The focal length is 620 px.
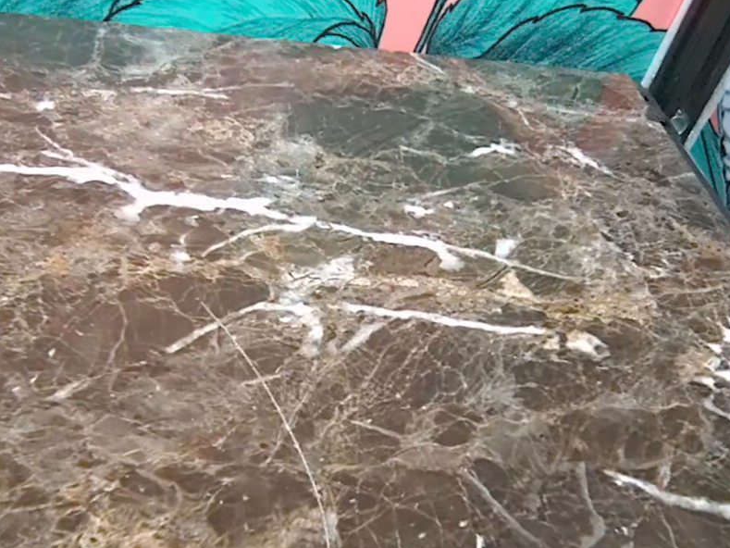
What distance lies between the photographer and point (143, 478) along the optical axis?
0.173 meters

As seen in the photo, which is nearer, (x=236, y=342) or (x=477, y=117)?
(x=236, y=342)

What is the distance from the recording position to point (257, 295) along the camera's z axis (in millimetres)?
230

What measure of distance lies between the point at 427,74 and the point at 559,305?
0.554 feet

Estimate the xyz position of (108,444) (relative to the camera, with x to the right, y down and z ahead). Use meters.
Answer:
(-0.077, 0.048, 0.178)

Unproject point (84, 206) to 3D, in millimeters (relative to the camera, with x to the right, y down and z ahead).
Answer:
(-111, -23, 248)

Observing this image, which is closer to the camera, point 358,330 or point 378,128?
point 358,330

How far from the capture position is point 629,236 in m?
0.293

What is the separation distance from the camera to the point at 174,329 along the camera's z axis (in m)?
0.212

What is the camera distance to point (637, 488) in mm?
197

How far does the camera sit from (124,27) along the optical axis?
35.7 cm

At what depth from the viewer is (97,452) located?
0.578 ft

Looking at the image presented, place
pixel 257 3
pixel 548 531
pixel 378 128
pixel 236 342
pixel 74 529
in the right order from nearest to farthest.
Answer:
pixel 74 529 → pixel 548 531 → pixel 236 342 → pixel 378 128 → pixel 257 3

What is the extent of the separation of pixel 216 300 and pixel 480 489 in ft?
0.362

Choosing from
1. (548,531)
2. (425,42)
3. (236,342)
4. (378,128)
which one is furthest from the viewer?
(425,42)

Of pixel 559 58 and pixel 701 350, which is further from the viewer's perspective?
pixel 559 58

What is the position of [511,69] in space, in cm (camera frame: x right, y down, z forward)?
(8.5, -10.9, 39.0)

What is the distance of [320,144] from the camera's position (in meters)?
0.304

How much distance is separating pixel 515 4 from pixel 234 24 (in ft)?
0.573

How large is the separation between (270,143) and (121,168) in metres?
0.068

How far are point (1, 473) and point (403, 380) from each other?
0.126 metres

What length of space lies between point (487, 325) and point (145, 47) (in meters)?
0.232

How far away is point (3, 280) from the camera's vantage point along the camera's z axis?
0.216 metres
